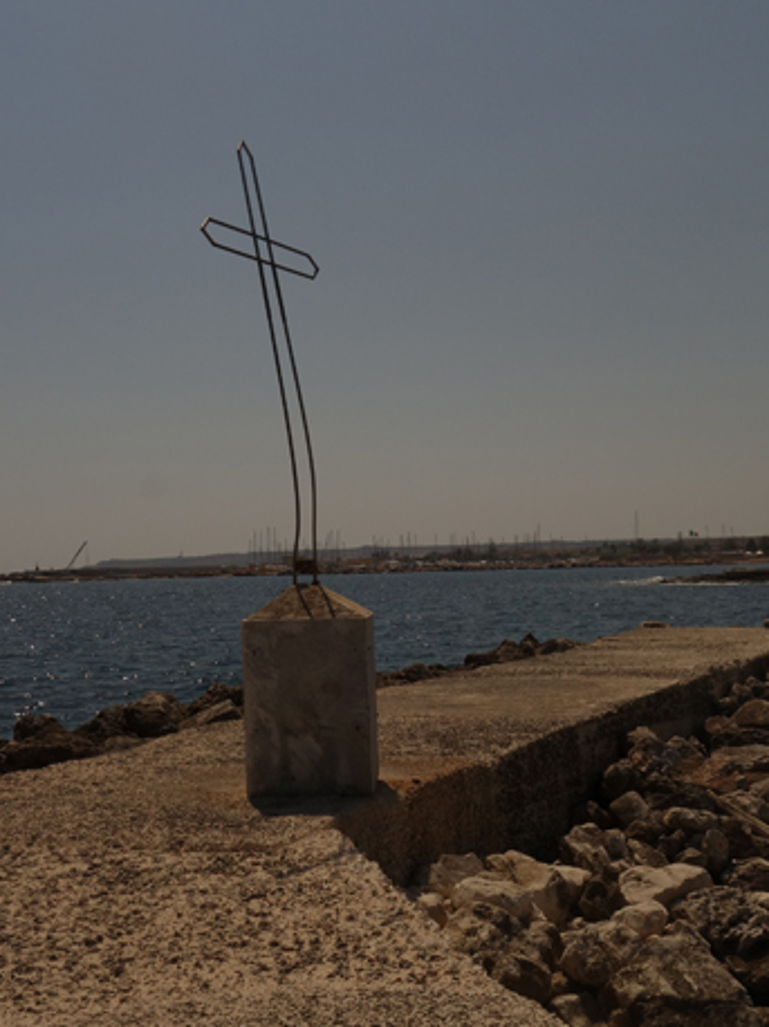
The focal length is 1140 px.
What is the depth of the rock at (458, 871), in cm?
569.1
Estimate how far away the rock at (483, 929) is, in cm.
482.4
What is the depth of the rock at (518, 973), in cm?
456.2
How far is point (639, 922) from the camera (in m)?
5.426
